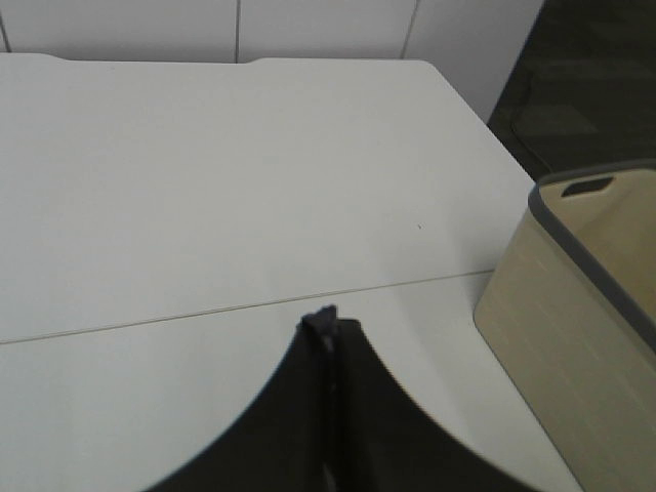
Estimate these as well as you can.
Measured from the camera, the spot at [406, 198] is 81.5 cm away.
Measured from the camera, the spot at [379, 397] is 8.3 cm away.
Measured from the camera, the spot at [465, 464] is 6.4 cm away.
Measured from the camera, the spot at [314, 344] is 10.3 cm away.
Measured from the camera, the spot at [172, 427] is 49.8 cm away.
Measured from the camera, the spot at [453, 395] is 57.9 cm away.
